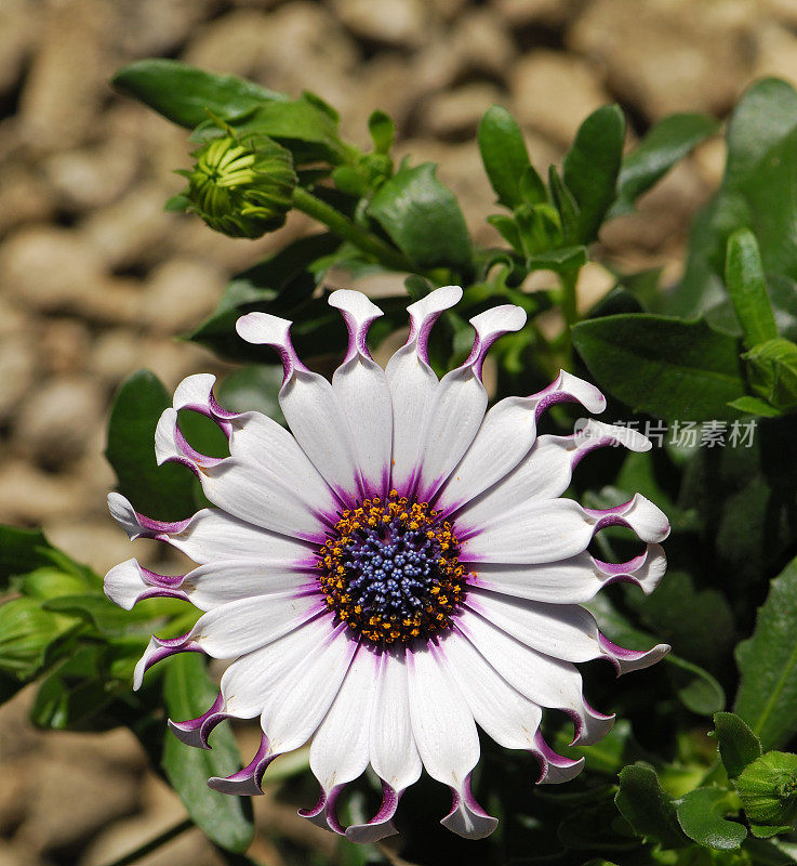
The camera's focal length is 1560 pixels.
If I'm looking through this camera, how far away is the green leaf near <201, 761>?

189 millimetres

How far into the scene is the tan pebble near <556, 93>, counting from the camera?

309 millimetres

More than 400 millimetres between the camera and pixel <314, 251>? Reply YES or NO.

NO

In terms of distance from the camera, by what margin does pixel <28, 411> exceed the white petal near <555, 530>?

152 millimetres

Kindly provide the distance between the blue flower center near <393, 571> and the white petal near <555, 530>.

23 millimetres

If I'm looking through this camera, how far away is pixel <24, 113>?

320 millimetres

